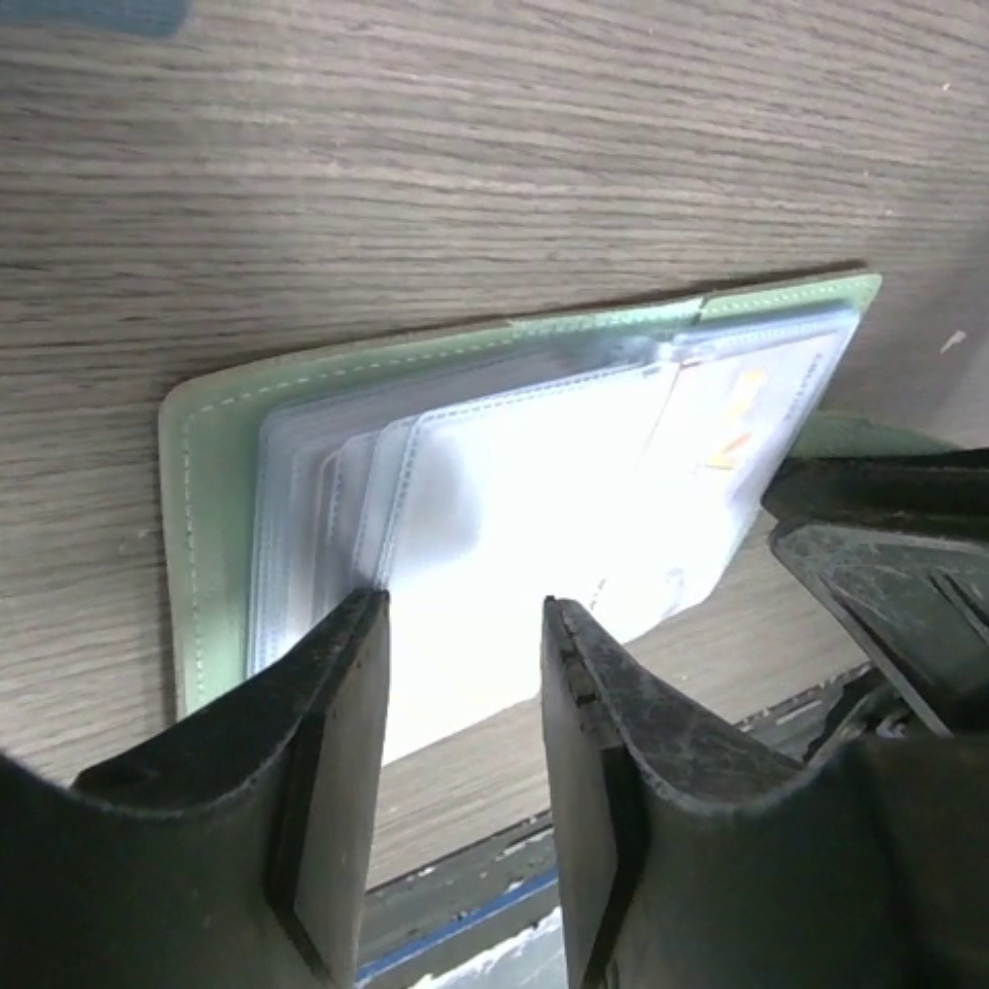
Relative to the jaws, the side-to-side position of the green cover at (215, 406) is 3 centimetres left.
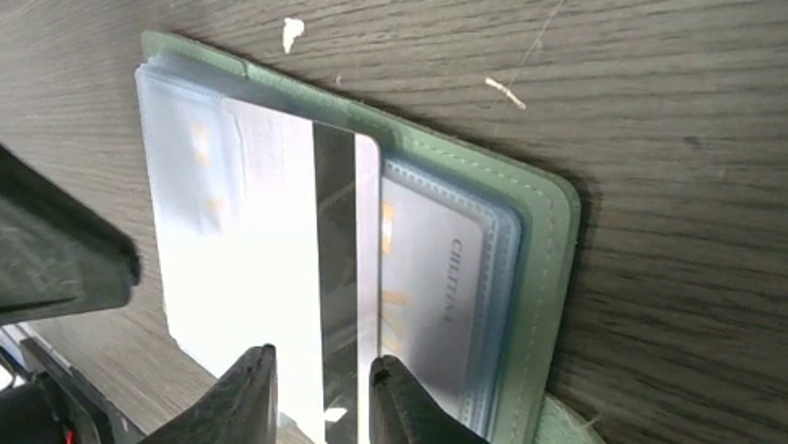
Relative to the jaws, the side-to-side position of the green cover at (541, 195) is 4 centimetres right.
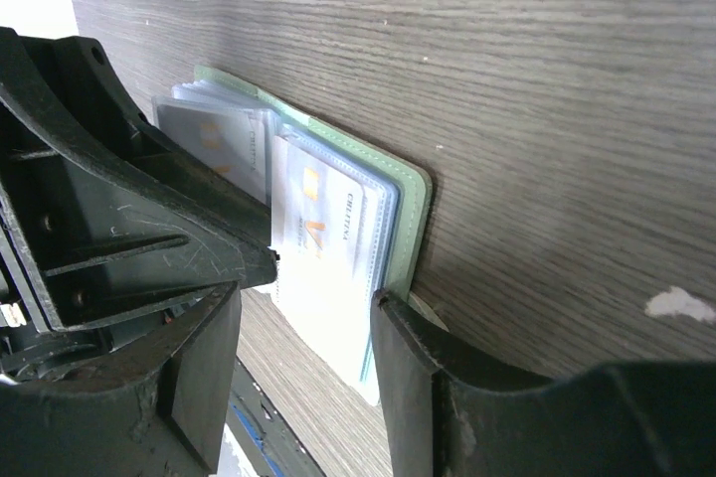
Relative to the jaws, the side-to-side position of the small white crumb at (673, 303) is 7 centimetres right.
